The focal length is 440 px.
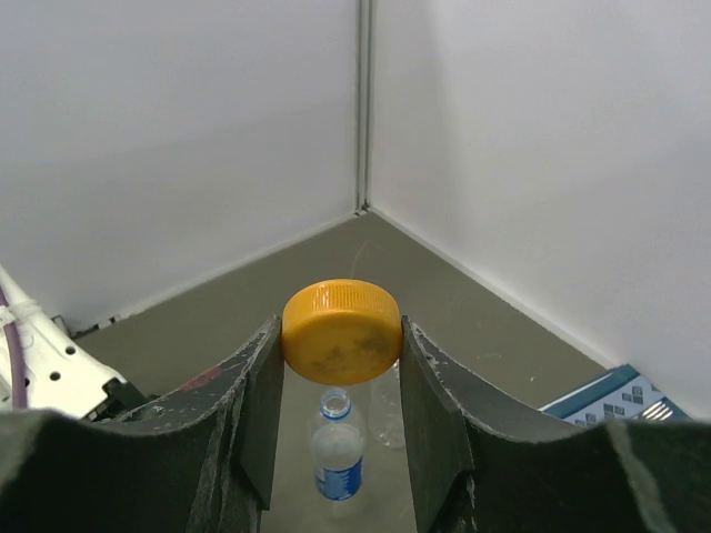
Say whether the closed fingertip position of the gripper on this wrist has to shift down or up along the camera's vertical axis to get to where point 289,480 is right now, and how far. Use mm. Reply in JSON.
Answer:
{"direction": "down", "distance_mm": 266}

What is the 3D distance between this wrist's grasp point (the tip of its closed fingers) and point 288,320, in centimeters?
2.4

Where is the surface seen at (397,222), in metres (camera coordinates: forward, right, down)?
(1.074, 0.103, -0.117)

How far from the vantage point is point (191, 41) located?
0.716m

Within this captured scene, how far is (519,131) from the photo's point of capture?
28.99 inches

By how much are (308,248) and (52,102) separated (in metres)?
0.530

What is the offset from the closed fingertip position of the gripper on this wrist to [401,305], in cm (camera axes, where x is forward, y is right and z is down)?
(70.2, 9.4, 4.9)

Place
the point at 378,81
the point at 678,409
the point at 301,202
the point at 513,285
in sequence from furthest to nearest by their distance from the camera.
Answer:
the point at 301,202 → the point at 378,81 → the point at 513,285 → the point at 678,409

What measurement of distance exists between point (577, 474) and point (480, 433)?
0.080 feet

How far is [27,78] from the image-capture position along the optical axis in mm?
609

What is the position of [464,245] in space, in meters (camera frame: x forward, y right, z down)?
(0.945, 0.238, -0.053)

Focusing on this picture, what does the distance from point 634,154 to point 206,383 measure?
69.7 centimetres

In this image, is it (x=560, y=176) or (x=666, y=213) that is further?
(x=560, y=176)

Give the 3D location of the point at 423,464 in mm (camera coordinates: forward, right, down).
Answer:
(94, 15, 42)

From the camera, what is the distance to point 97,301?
850mm

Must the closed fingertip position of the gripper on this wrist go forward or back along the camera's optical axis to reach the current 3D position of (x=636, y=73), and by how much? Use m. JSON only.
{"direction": "forward", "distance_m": 0.421}

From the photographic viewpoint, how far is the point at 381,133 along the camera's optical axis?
101.3cm

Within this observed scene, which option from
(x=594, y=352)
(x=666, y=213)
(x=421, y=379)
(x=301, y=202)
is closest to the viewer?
(x=421, y=379)

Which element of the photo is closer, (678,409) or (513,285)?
(678,409)

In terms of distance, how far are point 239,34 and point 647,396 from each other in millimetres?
912

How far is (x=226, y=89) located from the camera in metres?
0.792

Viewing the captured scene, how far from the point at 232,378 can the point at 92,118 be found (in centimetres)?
75.7

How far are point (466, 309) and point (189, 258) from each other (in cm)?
58.5

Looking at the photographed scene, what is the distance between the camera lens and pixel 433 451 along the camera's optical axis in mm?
81

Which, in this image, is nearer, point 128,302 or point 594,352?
point 594,352

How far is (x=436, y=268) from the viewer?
37.11 inches

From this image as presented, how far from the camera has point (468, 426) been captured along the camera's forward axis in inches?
2.63
